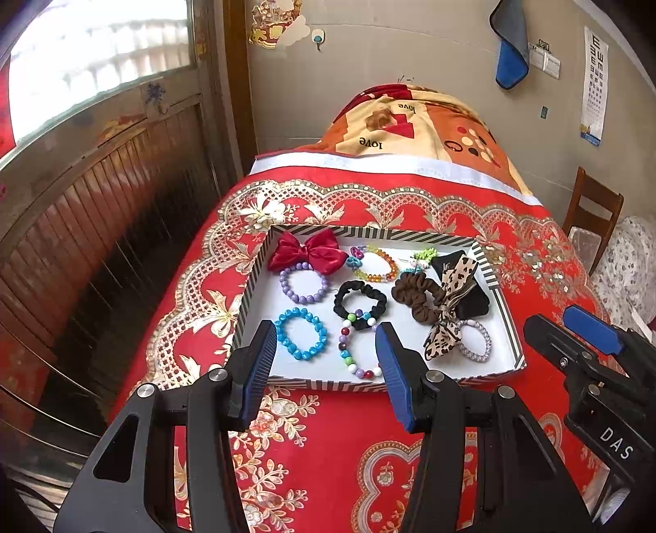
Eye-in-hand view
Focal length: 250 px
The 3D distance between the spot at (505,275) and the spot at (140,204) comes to 67.3 centimetres.
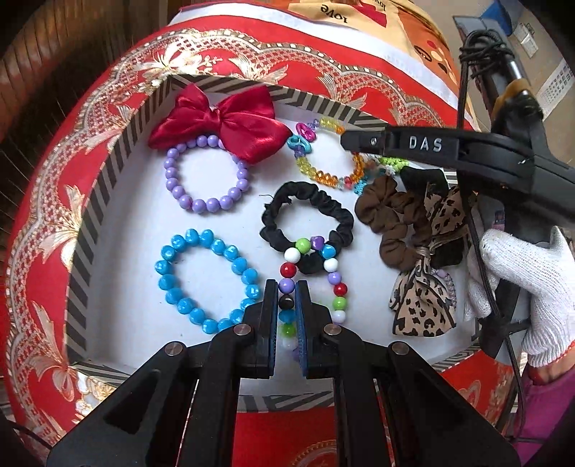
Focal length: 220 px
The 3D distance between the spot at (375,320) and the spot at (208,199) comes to 14.7 centimetres.
